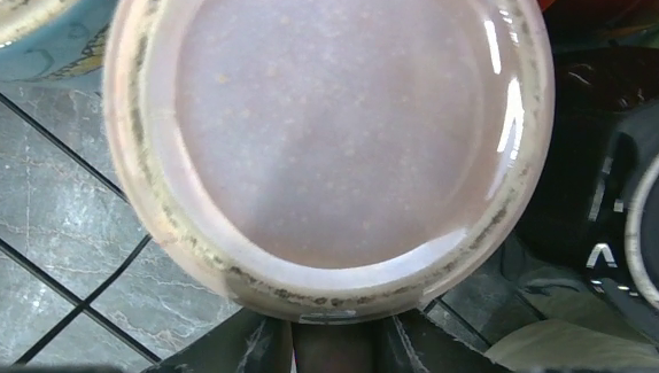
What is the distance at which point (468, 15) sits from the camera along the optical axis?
0.091m

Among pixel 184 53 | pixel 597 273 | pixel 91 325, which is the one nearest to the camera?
pixel 184 53

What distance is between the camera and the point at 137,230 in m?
0.228

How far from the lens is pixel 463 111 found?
92mm

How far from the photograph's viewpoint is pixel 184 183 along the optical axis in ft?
0.294

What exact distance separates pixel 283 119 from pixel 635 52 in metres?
0.096

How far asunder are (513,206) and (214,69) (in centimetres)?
6.1

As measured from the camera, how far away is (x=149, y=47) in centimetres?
8.6

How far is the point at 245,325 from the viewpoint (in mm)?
95

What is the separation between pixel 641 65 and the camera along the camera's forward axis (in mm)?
121

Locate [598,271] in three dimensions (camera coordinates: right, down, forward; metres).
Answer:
(0.060, 0.019, 0.108)

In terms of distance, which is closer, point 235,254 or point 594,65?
point 235,254

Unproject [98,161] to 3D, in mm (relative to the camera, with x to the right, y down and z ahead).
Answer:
(-102, -11, 222)

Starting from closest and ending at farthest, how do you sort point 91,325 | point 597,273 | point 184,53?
point 184,53
point 597,273
point 91,325

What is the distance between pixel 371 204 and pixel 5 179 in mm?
198

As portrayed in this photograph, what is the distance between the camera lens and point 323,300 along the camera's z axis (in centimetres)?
9.4

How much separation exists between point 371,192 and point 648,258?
0.062 meters

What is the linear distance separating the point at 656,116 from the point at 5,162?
9.48 inches

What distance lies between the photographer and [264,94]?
0.090 m

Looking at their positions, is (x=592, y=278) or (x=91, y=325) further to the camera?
(x=91, y=325)

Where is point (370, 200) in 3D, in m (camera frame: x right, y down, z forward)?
(0.008, 0.003, 0.093)
